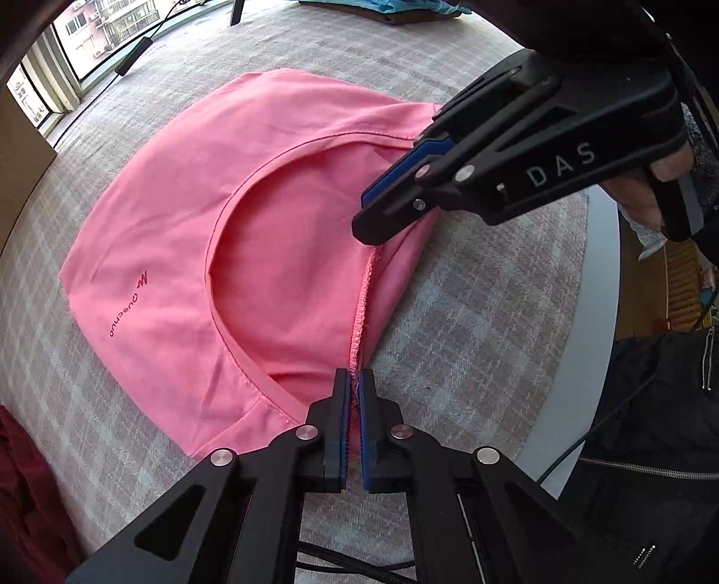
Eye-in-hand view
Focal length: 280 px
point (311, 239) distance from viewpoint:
0.15 m
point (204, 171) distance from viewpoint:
0.15 m
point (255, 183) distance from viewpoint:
0.14 m
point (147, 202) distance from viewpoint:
0.14 m
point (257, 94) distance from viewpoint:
0.16 m
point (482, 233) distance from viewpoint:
0.18 m
